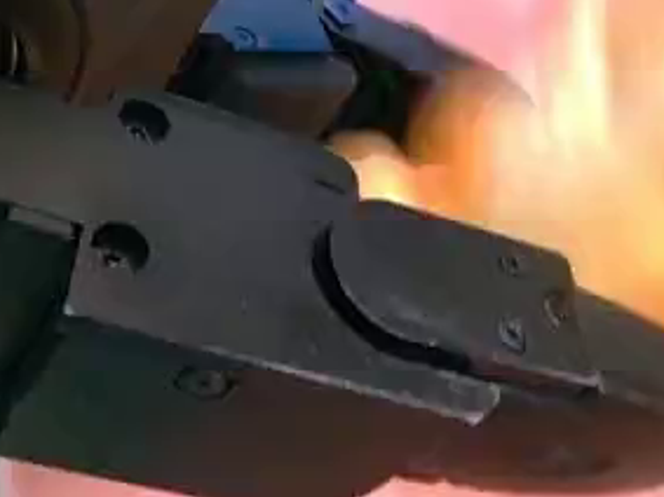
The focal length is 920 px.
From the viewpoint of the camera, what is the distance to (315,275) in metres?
0.073

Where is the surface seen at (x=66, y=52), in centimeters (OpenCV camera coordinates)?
(-2.1, -1.5, 7.1)

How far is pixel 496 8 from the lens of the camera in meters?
0.210

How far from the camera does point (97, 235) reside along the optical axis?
0.214 ft

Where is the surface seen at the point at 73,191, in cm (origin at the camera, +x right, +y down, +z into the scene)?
(-1.8, -0.4, 6.4)

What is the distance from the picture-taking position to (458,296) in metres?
0.077

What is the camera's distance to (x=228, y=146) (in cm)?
7.5

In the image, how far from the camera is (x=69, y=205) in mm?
63

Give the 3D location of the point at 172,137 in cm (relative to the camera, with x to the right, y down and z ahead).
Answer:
(-1.3, -0.9, 7.2)

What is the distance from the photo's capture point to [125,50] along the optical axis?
0.075m

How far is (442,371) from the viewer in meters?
0.075

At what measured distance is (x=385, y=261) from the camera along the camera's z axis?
2.94 inches

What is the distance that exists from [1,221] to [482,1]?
16.9cm
